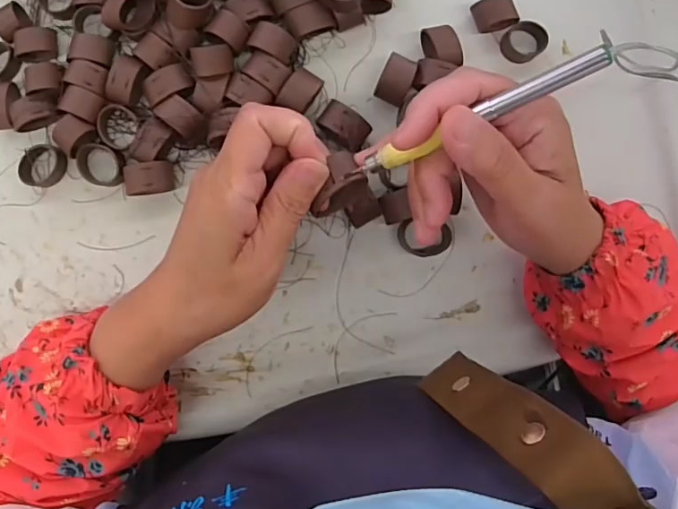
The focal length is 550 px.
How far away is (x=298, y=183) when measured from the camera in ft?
0.842

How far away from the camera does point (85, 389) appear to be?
25.8cm

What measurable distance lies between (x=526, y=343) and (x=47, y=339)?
0.314m

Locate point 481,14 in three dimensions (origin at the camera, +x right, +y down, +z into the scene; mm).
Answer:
(103, -155, 336)

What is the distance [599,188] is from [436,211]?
19.3 cm

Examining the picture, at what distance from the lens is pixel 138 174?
0.314 m

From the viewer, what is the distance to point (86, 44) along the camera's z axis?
30.6 cm

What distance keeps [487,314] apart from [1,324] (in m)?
0.337

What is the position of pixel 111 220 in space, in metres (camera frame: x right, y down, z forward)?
(-0.147, -0.022, 0.336)

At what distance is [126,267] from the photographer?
1.114 ft

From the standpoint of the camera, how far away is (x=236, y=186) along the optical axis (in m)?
0.239

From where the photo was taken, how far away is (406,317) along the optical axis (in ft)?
1.173

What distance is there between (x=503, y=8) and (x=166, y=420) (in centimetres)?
33.4

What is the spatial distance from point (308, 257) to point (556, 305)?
0.160 m

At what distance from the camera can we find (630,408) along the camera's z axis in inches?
13.02

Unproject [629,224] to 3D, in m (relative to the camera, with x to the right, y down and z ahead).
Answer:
(0.173, -0.015, 0.289)

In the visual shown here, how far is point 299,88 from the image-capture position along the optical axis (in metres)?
0.318
